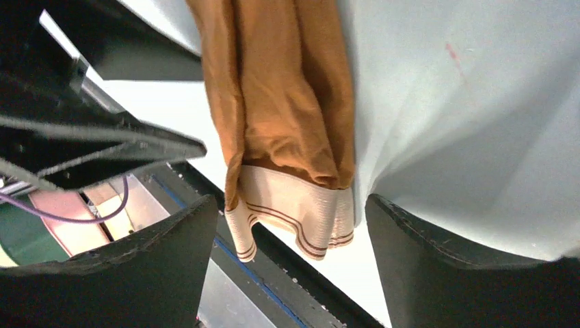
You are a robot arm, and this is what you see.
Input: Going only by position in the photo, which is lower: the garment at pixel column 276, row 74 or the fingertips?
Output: the fingertips
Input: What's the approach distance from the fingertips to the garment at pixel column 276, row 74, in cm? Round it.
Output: 2 cm
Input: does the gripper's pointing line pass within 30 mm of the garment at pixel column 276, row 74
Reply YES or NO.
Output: NO
